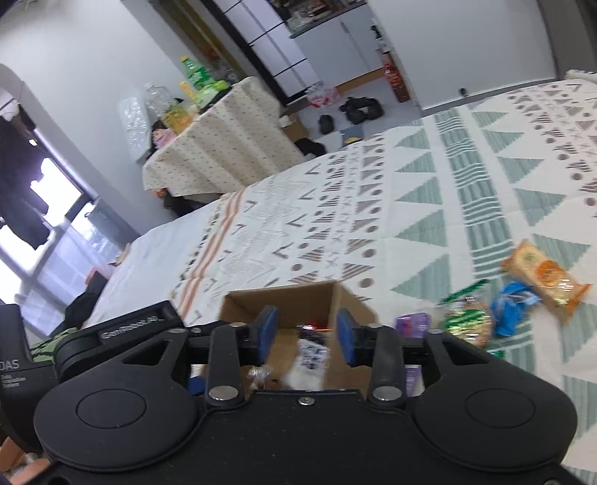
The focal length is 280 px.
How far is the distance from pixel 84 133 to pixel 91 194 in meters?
1.350

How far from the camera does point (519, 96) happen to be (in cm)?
37.7

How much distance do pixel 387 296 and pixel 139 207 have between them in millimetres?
1678

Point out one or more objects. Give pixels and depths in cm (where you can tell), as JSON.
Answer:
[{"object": "box", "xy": [299, 299], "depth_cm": 26.8}, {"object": "blue wrapper", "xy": [513, 304], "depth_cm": 19.4}, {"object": "patterned bedspread", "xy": [429, 209], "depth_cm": 36.2}, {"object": "orange pack", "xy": [545, 276]}, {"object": "green bag", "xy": [468, 319], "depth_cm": 21.1}]

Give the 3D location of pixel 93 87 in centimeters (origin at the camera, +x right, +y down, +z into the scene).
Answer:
(-136.4, -101.5, 116.6)

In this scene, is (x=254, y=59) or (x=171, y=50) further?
(x=254, y=59)

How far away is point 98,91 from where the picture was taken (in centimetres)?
121.0

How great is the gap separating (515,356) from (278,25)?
3.334 meters

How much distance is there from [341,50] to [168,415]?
276.5 centimetres

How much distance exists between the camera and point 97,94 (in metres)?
1.207

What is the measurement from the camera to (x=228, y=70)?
2653 millimetres

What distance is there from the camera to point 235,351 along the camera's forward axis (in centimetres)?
7.4

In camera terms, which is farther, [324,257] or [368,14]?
[368,14]

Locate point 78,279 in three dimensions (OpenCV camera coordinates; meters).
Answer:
(-2.203, 0.329, 2.011)

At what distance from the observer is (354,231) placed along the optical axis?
0.418m

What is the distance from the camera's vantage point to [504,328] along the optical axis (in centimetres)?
19.4

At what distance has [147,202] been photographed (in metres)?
1.553

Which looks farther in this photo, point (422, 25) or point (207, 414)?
point (422, 25)
